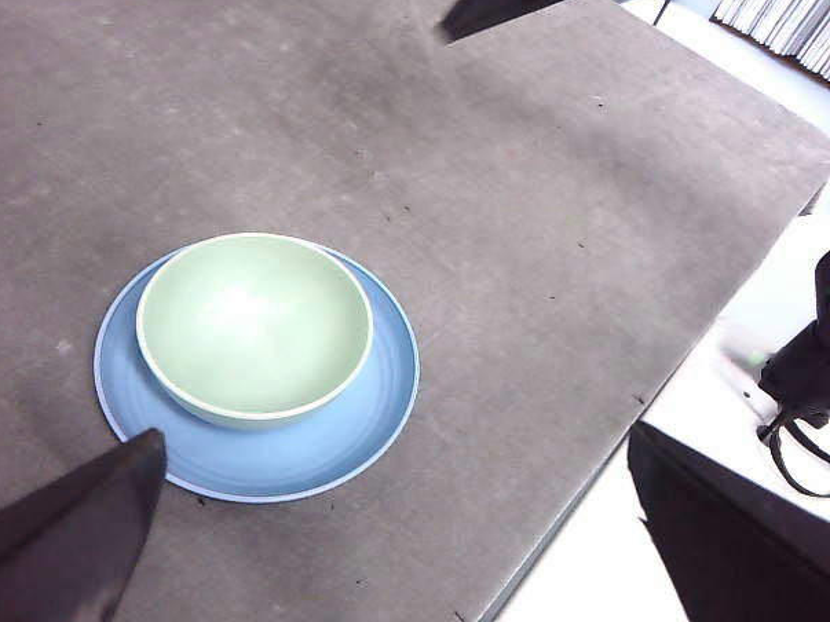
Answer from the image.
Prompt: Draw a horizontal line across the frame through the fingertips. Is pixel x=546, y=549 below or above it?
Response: Below.

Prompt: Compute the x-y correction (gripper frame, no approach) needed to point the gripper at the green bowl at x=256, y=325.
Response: 4.0 in to the left, then 4.0 in down.

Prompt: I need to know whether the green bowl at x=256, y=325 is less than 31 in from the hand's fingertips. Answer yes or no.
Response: Yes.

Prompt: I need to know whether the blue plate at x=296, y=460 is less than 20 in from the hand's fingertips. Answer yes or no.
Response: Yes.

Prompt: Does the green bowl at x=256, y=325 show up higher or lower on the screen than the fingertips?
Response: Higher.

